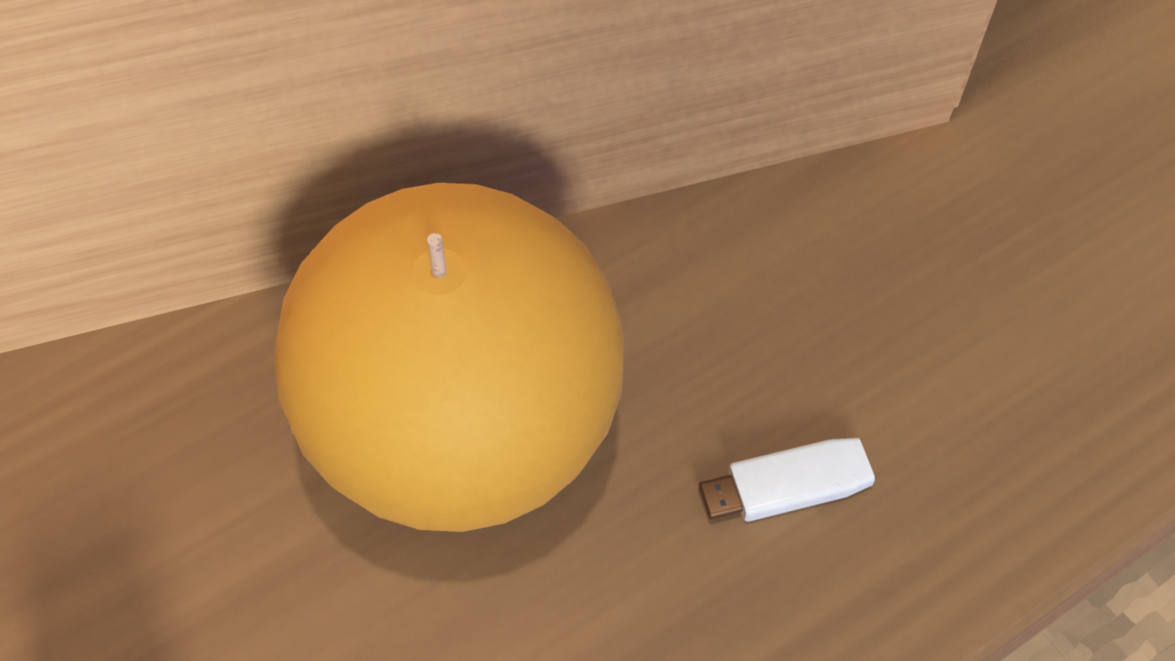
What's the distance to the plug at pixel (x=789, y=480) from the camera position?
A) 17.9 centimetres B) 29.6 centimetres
B

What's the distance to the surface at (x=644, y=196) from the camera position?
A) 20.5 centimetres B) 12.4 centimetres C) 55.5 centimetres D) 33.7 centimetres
D

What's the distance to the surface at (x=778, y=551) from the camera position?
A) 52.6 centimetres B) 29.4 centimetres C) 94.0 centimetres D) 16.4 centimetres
B

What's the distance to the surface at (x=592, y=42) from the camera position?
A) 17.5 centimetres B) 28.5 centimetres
B

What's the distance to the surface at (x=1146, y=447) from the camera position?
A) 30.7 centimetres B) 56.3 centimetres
A

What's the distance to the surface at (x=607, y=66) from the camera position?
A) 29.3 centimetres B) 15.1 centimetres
A

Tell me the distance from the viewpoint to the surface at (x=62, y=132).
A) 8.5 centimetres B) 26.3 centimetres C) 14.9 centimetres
B

